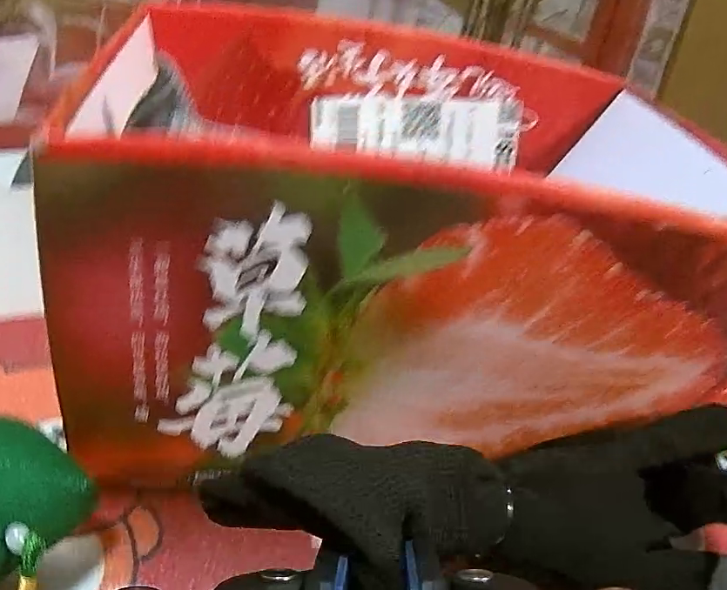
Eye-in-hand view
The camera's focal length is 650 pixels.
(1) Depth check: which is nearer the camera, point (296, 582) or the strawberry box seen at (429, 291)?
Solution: point (296, 582)
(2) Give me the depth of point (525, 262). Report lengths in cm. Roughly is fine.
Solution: roughly 18cm
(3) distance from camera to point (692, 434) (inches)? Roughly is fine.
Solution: roughly 8in
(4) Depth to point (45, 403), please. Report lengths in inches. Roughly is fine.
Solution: roughly 9in
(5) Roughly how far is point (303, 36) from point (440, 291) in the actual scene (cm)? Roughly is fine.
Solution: roughly 22cm
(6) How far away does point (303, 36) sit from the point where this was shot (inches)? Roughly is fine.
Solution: roughly 13in
